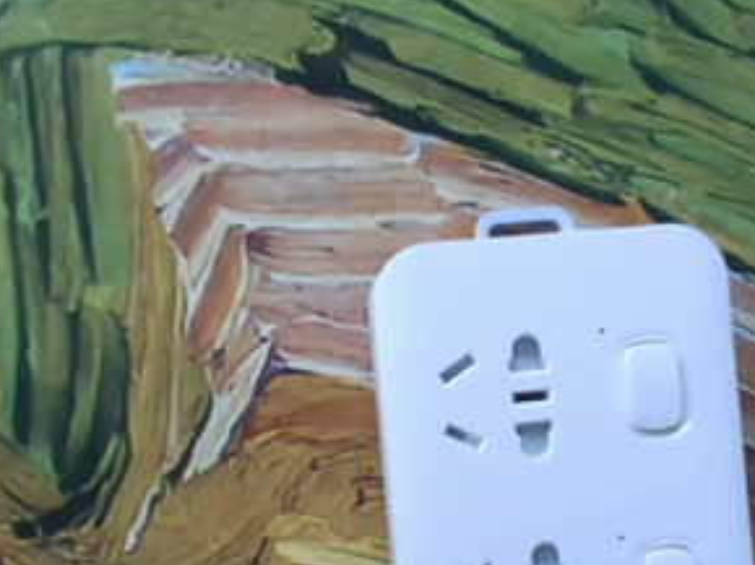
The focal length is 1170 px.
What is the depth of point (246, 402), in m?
0.254
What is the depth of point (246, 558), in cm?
25.4
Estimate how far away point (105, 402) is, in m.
0.251
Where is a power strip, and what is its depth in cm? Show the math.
Pixel: (558, 386)
Endpoints: (390, 507), (742, 475)
Span in pixels = √((742 - 390)² + (507 - 475)²) = 353 px
Physical span ≈ 7.1 cm
Depth = focal length × physical span / span in pixels = 1170 × 7.1 / 353 = 23.5 cm
